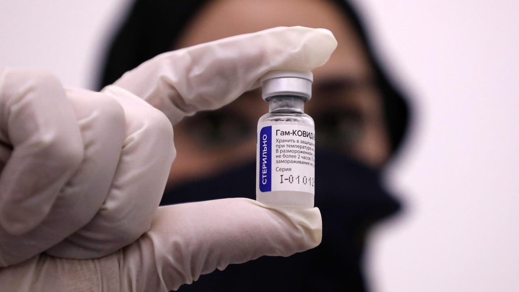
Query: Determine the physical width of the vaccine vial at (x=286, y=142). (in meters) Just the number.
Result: 0.016
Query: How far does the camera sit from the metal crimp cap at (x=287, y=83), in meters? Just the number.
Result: 0.182
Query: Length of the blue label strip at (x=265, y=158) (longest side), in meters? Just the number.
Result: 0.017
